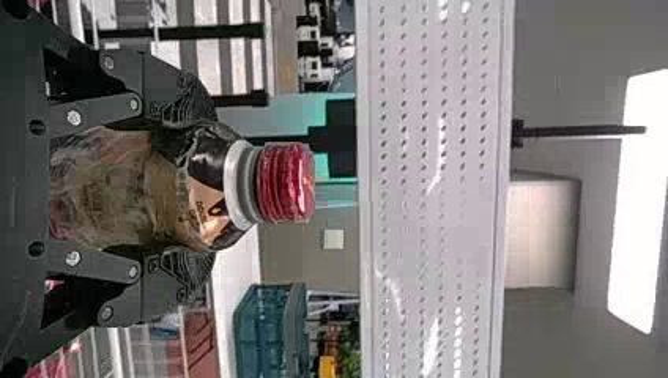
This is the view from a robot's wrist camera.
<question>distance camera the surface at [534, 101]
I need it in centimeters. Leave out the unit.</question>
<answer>254.6</answer>
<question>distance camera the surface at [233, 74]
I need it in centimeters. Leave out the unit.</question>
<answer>385.4</answer>
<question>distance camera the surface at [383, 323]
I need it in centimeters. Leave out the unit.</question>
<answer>46.1</answer>
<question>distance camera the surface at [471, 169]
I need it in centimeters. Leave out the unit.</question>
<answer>42.9</answer>
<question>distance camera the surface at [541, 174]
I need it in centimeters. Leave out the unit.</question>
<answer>234.1</answer>
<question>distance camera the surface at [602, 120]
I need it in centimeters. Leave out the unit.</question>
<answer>197.3</answer>
